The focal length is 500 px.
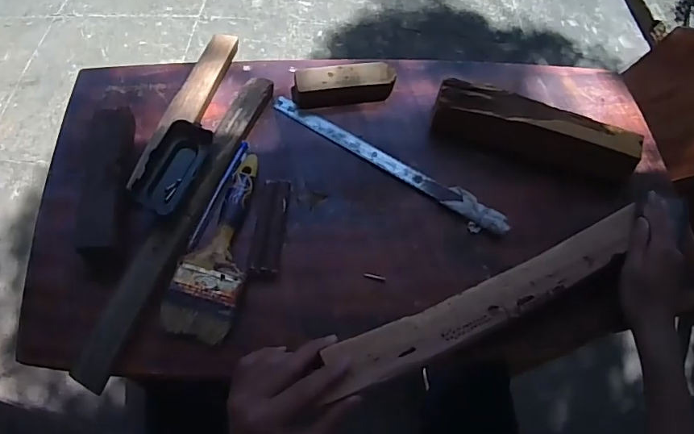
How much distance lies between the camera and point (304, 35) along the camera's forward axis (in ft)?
5.937

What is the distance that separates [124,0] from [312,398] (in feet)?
6.404

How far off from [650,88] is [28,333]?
1.526 meters

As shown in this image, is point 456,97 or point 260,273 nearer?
point 260,273

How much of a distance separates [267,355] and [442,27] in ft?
5.896

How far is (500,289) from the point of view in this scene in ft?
1.521

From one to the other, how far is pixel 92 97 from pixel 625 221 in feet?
2.181

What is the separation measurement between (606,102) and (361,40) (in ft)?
4.347

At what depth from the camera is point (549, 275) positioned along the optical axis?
471 mm

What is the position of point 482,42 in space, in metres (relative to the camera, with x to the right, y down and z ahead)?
(0.557, -0.700, 1.880)

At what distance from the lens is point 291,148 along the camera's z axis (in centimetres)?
55.9

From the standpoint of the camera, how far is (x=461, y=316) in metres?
0.443

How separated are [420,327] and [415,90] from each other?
31.8cm

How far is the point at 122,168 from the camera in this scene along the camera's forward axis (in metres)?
0.470

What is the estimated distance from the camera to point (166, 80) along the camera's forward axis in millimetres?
577

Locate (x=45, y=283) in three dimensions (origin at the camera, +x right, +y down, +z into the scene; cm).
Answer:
(-29.9, 7.5, 42.8)

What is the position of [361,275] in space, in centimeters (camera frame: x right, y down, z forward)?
(1.5, 5.9, 49.9)

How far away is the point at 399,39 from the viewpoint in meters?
1.841

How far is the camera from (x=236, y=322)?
0.460 m
